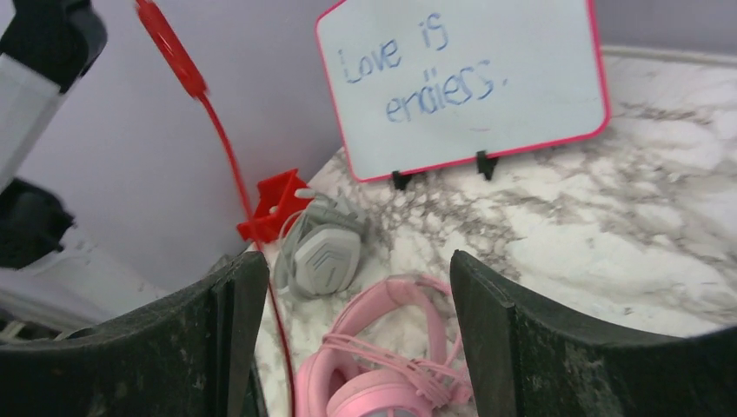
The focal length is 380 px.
left or right from the fingertips to the pink headphones = left
TCP approach distance the whiteboard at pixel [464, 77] (metres) = 0.384
the whiteboard sideways distance from gripper (metres) = 0.133 to the right
depth reading for the pink headphones (metres) = 0.356
